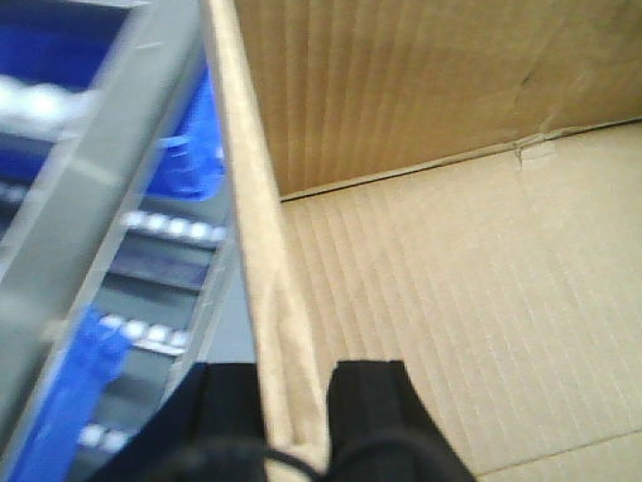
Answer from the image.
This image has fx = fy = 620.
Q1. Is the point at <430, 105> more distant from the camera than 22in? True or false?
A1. false

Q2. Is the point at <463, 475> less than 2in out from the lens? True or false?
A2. false

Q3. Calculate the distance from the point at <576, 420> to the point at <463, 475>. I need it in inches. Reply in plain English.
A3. 10in or so.

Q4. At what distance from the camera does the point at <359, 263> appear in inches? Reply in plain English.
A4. Depth: 13in.

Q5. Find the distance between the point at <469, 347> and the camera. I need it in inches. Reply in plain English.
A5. The point at <469, 347> sits about 12in away.

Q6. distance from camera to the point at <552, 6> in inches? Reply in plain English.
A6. Estimated at 10in.

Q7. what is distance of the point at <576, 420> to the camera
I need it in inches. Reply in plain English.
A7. Estimated at 12in.

